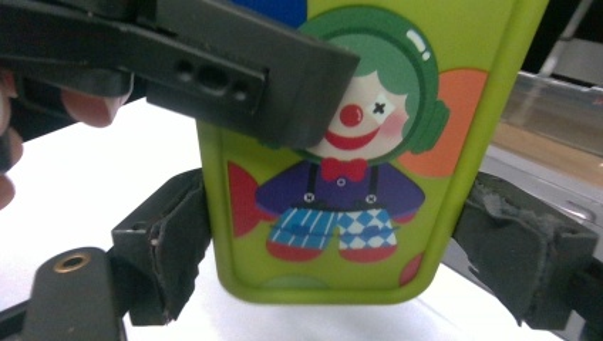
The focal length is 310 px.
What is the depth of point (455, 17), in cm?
6.7
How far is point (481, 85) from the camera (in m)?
0.067
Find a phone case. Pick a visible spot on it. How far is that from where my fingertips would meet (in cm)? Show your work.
Where the fingertips would meet: at (325, 193), depth ≈ 11.2 cm
Phone case: at (333, 213), depth ≈ 9.2 cm
Ahead = object depth - fingertip depth = 9.2 - 11.2 = -2.0 cm
Right of the fingertips ≈ 0.1 cm
Down from the fingertips ≈ 0.5 cm
Total distance = √(ahead² + right² + down²) = √((-2.0)² + 0.1² + 0.5²) = 2.1 cm
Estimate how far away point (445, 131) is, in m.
0.072
